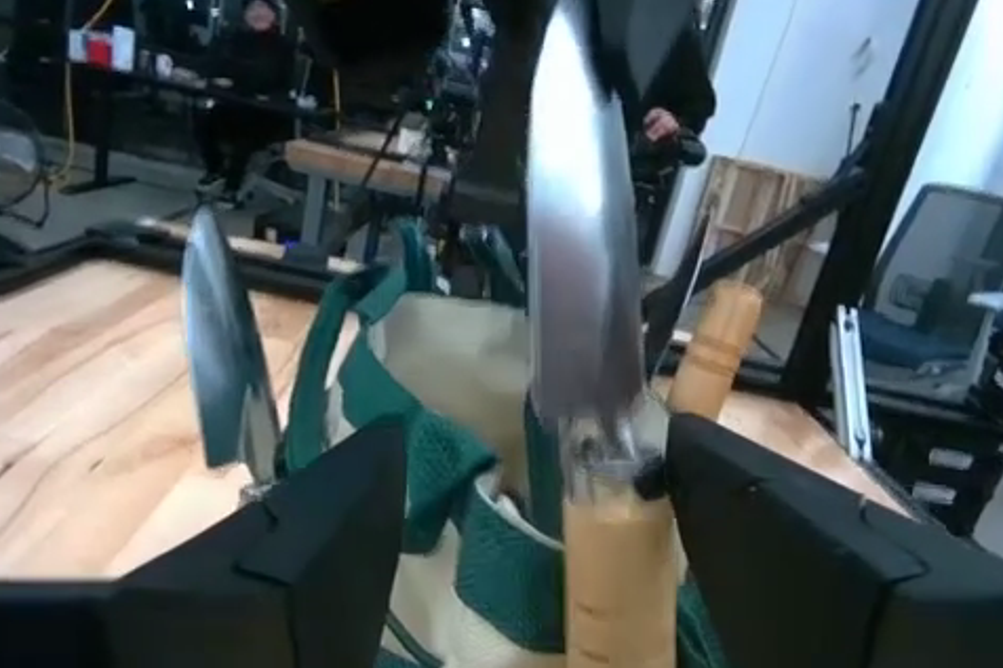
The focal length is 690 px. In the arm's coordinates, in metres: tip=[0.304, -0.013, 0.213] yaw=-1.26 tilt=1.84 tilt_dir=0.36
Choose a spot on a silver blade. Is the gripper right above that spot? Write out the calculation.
Silver blade: at (580, 186)
Going straight down, the gripper lands at: (541, 450)
Gap right in the image ≈ -0.003 m
Gap up in the image ≈ -0.005 m, after correcting for the viewing angle (in raw pixels, the point is above the landing spot)
Image right, in the arm's axes = (cos(yaw), sin(yaw)) = (cos(-1.26), sin(-1.26)) = (0.306, -0.952)
Image up, in the arm's axes = (-sin(yaw), cos(yaw)) = (0.952, 0.306)
Move = gap right · image right + gap up · image up = -0.003 · (0.306, -0.952) + (-0.005) · (0.952, 0.306) = (-0.006, 0.001) m
Target = tip + move = (0.304, -0.013) + (-0.006, 0.001) = (0.298, -0.012) m
Length of the move = √((-0.006)² + 0.001²) = 0.006 m
Lined up (within 0.02 m)? 0.006 < 0.02, so yes
